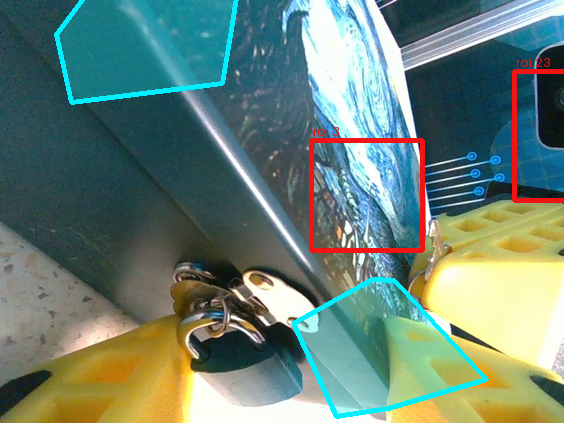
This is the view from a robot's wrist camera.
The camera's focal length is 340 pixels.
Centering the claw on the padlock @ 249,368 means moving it 0.9cm to the left and 0.0cm down.
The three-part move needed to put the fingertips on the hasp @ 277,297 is 0.2cm to the left, 2.8cm up and 1.6cm back.
